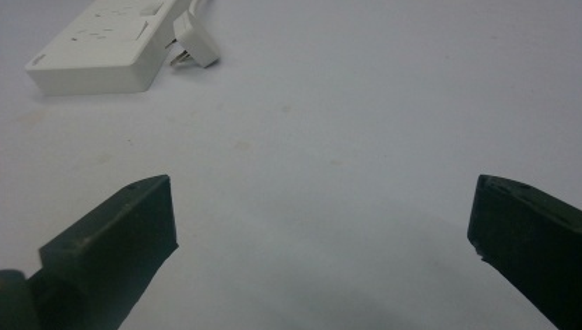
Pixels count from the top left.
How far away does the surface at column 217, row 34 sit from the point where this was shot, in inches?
11.4 in
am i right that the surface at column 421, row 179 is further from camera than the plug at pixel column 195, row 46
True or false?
False
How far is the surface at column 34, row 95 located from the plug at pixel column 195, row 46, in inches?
5.5 in
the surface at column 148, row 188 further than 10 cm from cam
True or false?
False
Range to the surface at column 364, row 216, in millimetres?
153 mm
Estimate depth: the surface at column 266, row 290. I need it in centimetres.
13.3 cm
